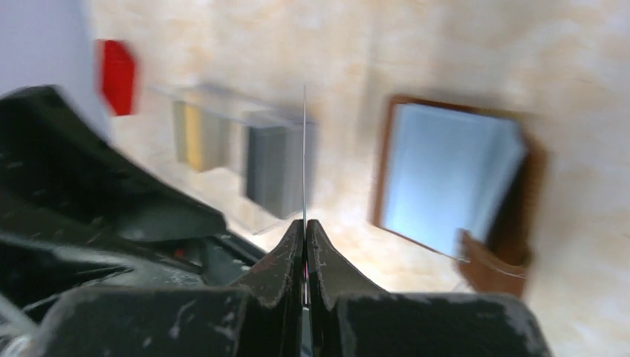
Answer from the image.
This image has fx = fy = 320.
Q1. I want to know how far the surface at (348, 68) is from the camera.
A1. 9.6 inches.

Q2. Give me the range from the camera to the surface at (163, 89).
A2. 17.6 inches.

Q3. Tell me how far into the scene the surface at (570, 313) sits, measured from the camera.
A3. 7.3 inches.

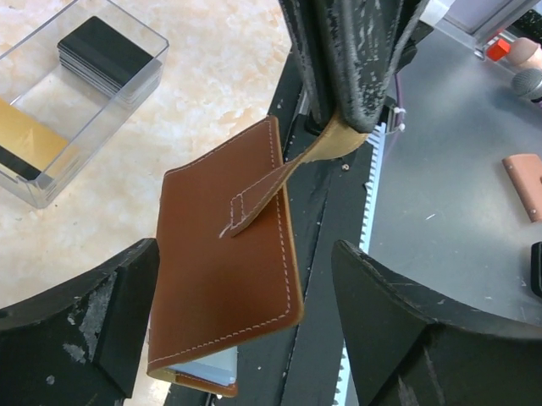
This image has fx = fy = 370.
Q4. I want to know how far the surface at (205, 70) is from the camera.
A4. 17.5 inches.

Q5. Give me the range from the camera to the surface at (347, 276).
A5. 5.0 inches.

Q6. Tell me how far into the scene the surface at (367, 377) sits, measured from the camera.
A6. 4.2 inches.

